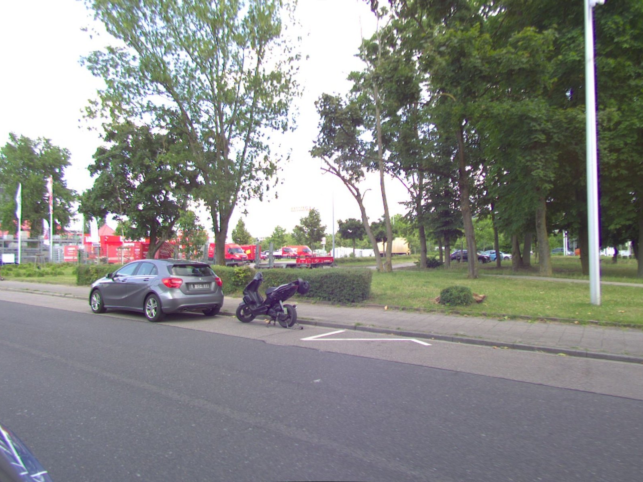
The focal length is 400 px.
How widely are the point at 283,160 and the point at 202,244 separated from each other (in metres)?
10.2

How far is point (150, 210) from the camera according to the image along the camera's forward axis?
2734 cm

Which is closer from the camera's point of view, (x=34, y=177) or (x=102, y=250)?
(x=102, y=250)

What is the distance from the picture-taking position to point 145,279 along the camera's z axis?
9.43m

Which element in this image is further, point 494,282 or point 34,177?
point 34,177

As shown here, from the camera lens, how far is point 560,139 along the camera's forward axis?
1296cm

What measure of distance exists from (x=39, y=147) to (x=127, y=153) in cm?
5741

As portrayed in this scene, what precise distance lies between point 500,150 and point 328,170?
932 centimetres

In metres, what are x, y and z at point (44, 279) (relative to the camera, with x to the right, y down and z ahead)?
(-17.42, 2.36, 25.35)

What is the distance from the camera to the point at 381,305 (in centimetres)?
1052

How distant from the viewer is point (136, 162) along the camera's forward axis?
2681 cm

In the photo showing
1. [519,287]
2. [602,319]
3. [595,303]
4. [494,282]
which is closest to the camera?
[602,319]

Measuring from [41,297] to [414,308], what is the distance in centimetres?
1563

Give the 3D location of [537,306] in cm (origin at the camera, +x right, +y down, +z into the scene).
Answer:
(508, 149, 938)

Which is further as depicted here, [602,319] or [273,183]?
[273,183]

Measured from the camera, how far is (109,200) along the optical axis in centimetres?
2715

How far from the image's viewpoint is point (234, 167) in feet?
80.8

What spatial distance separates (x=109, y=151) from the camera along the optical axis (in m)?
29.3

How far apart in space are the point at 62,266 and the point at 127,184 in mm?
22645

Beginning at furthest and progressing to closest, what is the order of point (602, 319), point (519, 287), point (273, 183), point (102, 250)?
1. point (102, 250)
2. point (273, 183)
3. point (519, 287)
4. point (602, 319)

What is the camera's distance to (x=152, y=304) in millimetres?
9157

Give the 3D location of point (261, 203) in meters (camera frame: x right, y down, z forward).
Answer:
(-4.18, -2.53, 27.82)

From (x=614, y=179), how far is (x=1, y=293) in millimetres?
29732
